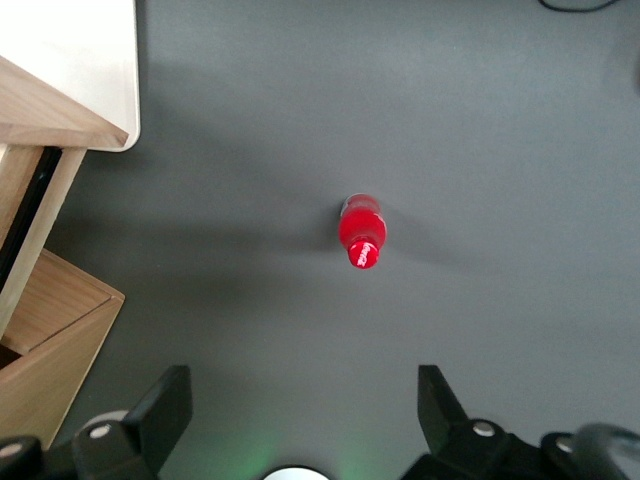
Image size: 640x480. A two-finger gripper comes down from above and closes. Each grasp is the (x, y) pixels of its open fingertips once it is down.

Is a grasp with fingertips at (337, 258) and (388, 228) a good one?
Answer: Yes

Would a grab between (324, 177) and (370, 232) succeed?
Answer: No

